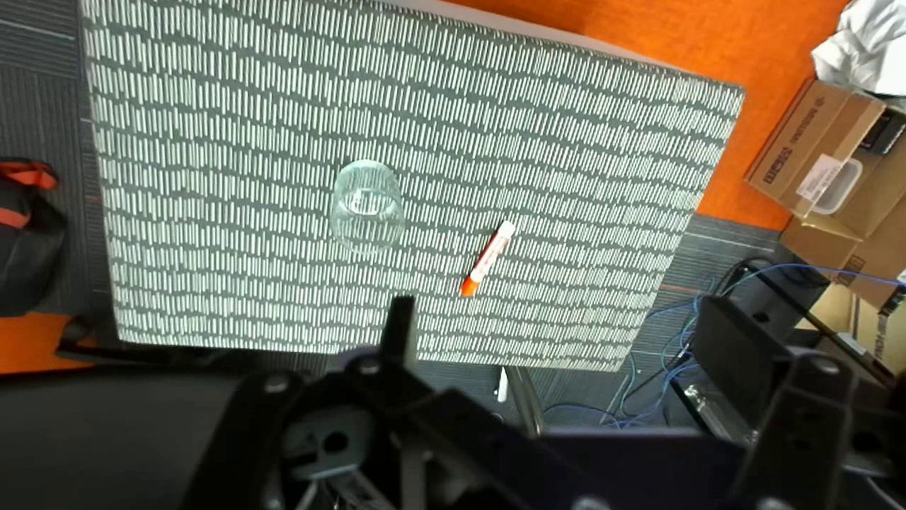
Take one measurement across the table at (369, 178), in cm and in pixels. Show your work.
Actual span ≈ 73.7 cm
Edge pixels: (98, 161), (700, 199)
Span in the image = sqrt((700 - 98)^2 + (199 - 161)^2) = 603 px
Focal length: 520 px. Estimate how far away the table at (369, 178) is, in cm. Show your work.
Distance = focal length * actual span / span in the image = 520 * 73.7 / 603 = 63.6 cm
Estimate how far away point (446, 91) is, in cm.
58.4
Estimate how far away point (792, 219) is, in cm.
144.0
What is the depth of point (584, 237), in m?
0.73
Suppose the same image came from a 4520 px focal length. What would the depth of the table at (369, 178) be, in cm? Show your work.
Distance = focal length * actual span / span in the image = 4520 * 73.7 / 603 = 552.4 cm
